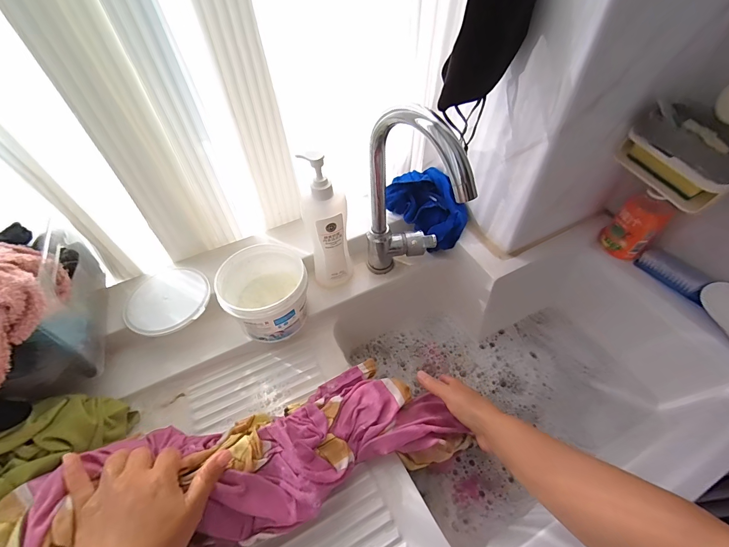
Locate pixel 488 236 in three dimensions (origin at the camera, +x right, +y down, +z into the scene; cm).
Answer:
(21.7, -6.5, 62.3)

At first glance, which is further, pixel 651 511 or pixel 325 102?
pixel 325 102

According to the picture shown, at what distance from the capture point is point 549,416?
0.590m

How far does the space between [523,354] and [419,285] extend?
22.9 cm

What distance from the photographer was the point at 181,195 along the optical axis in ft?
1.761

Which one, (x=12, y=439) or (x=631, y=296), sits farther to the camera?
(x=631, y=296)

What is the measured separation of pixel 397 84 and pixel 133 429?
0.643m

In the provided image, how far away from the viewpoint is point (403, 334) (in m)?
0.692

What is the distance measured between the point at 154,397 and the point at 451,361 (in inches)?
19.20

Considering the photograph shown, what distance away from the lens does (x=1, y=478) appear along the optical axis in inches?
14.70

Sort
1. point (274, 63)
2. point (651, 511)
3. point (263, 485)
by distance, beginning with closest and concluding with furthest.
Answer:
point (651, 511), point (263, 485), point (274, 63)

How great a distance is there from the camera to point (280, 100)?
0.591 meters

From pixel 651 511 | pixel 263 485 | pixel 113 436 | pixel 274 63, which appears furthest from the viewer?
pixel 274 63

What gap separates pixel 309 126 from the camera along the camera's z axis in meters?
0.621

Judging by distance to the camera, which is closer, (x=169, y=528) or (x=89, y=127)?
(x=169, y=528)

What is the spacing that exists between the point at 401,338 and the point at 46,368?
0.529 m

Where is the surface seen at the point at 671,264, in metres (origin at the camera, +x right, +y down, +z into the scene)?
(0.487, -0.014, 0.563)

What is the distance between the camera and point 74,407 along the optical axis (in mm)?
436

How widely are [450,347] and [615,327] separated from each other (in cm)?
29.7

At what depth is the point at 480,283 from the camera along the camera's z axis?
1.974 feet

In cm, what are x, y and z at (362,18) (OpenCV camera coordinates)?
(-0.3, -37.4, 52.0)

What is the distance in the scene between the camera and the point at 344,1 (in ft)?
1.677

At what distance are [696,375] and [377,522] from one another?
536 mm
